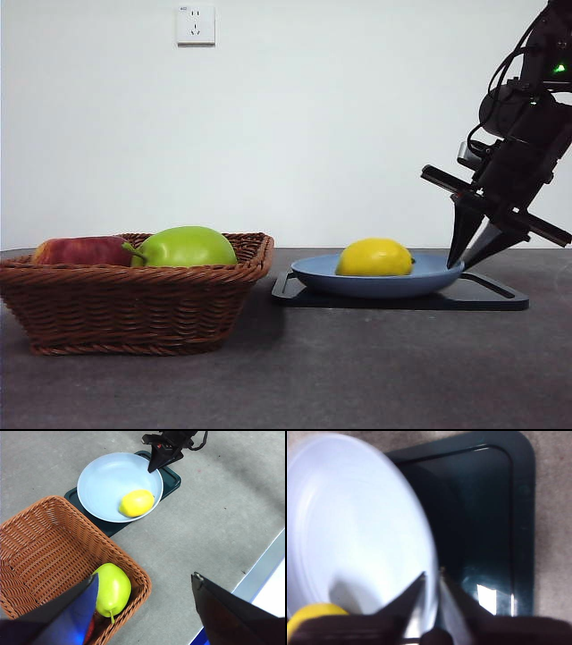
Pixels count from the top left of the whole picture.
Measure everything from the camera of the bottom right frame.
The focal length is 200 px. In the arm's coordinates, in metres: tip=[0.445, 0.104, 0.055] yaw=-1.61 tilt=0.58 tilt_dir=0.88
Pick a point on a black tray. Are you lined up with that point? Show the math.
Black tray: pixel (487, 520)
Going straight down, the gripper lands at: (439, 582)
Error right in the picture: about 0.025 m
Error up in the picture: about 0.041 m
Picture right, in the arm's axes = (cos(yaw), sin(yaw)) = (cos(-1.61), sin(-1.61)) = (-0.039, -0.999)
Picture up, in the arm's axes = (-sin(yaw), cos(yaw)) = (0.999, -0.039)
Move = error right * picture right + error up * picture up = 0.025 * (-0.039, -0.999) + 0.041 * (0.999, -0.039) = (0.040, -0.027) m
New position = tip + move = (0.445, 0.104) + (0.040, -0.027) = (0.485, 0.077) m
Length of the move = sqrt(0.040^2 + (-0.027)^2) = 0.048 m
Lined up (within 0.02 m)? 0.048 >= 0.02, so no
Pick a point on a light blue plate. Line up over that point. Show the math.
Light blue plate: pixel (354, 520)
Going straight down, the gripper lands at: (439, 582)
Error right in the picture: about -0.095 m
Error up in the picture: about 0.041 m
Picture right, in the arm's axes = (cos(yaw), sin(yaw)) = (cos(-1.61), sin(-1.61)) = (-0.039, -0.999)
Picture up, in the arm's axes = (-sin(yaw), cos(yaw)) = (0.999, -0.039)
Move = error right * picture right + error up * picture up = -0.095 * (-0.039, -0.999) + 0.041 * (0.999, -0.039) = (0.045, 0.093) m
New position = tip + move = (0.445, 0.104) + (0.045, 0.093) = (0.490, 0.197) m
Length of the move = sqrt(0.045^2 + 0.093^2) = 0.103 m
Lined up before the move (within 0.02 m)? 0.103 >= 0.02, so no
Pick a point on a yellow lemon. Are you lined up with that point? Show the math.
Yellow lemon: pixel (314, 614)
Going straight down, the gripper lands at: (439, 582)
Error right in the picture: about -0.098 m
Error up in the picture: about -0.034 m
Picture right, in the arm's axes = (cos(yaw), sin(yaw)) = (cos(-1.61), sin(-1.61)) = (-0.039, -0.999)
Picture up, in the arm's axes = (-sin(yaw), cos(yaw)) = (0.999, -0.039)
Move = error right * picture right + error up * picture up = -0.098 * (-0.039, -0.999) + (-0.034) * (0.999, -0.039) = (-0.030, 0.099) m
New position = tip + move = (0.445, 0.104) + (-0.030, 0.099) = (0.415, 0.203) m
Length of the move = sqrt((-0.030)^2 + 0.099^2) = 0.103 m
Lined up (within 0.02 m)? 0.103 >= 0.02, so no
